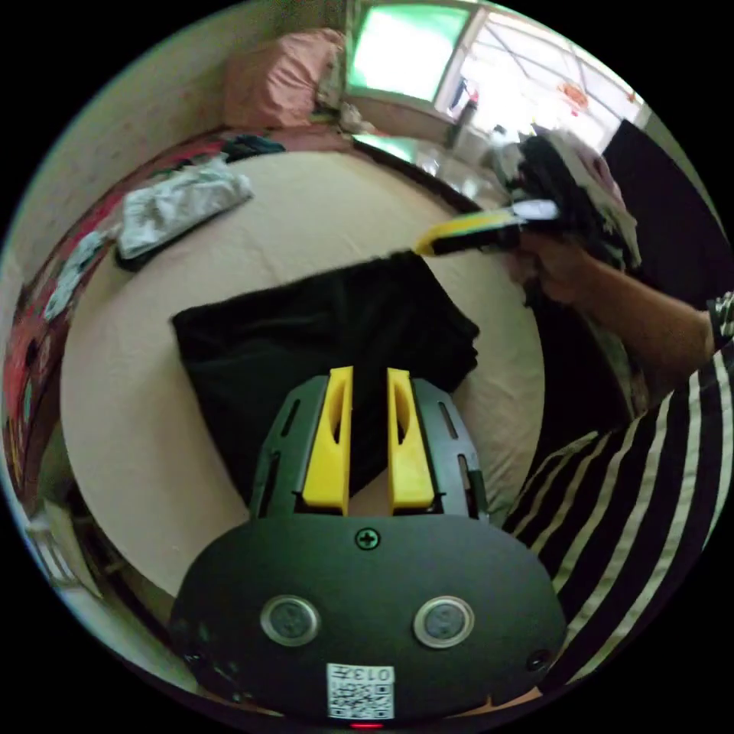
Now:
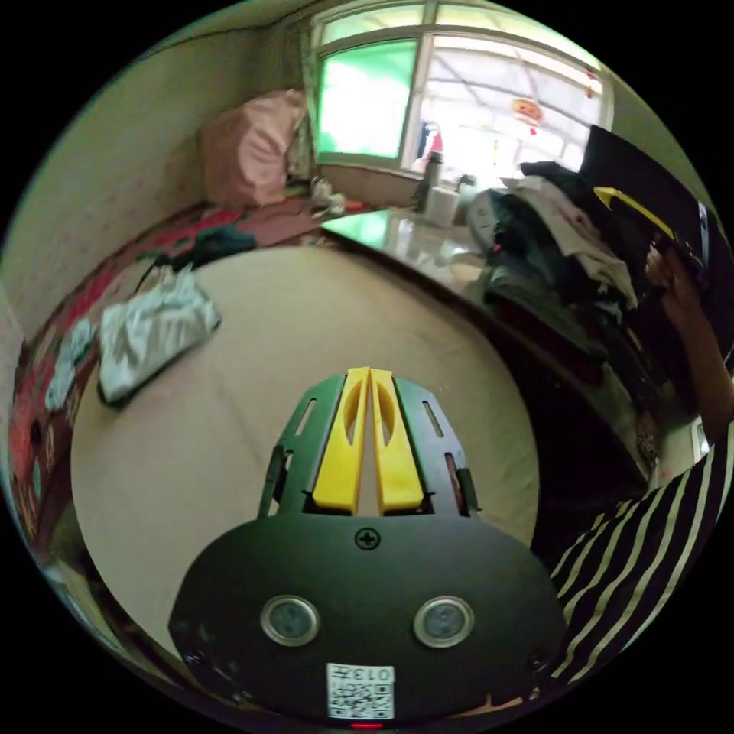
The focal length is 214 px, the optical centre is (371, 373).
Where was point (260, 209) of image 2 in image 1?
[284, 129]
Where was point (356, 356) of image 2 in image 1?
[389, 230]
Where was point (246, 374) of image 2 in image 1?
[280, 230]
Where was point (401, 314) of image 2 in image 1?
[429, 213]
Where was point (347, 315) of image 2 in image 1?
[380, 202]
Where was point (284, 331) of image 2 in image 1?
[319, 204]
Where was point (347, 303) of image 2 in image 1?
[379, 195]
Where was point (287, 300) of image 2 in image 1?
[321, 185]
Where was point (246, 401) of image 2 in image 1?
[279, 249]
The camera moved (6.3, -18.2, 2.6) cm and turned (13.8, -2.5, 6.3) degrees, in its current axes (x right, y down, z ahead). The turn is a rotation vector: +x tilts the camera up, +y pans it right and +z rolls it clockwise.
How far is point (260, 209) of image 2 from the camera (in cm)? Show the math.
In image 1: (284, 129)
Lens distortion: too large to triangulate
Depth by eye ≈ 122.0 cm
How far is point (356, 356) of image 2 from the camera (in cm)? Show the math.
In image 1: (389, 230)
Lens distortion: too large to triangulate
Depth by eye ≈ 46.2 cm
